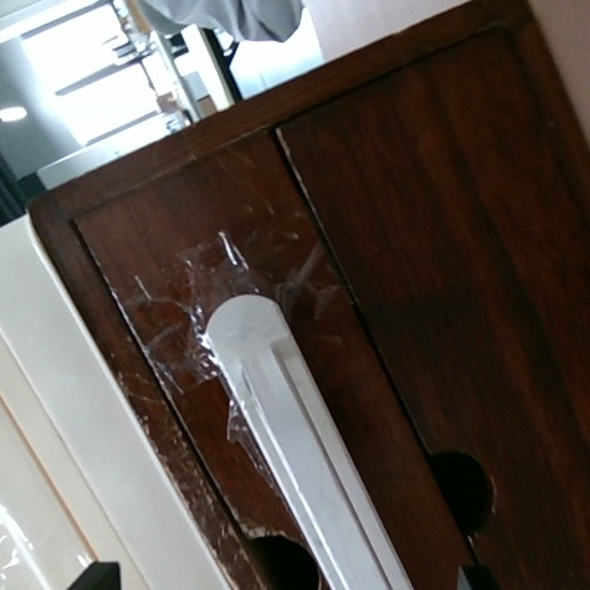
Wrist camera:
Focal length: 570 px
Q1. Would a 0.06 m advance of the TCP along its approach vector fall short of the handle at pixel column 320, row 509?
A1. No.

